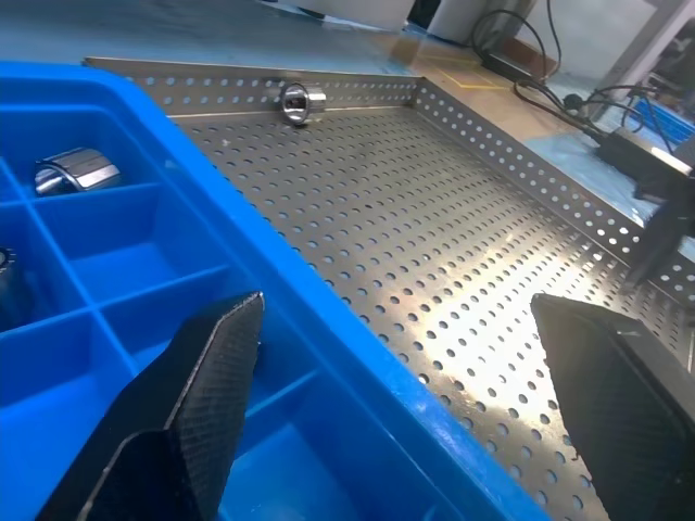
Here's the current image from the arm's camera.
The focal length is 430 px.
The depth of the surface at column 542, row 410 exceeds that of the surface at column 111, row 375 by 96 mm.
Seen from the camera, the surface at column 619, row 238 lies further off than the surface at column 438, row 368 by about 215 mm.
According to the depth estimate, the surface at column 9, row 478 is 124 mm from the camera.
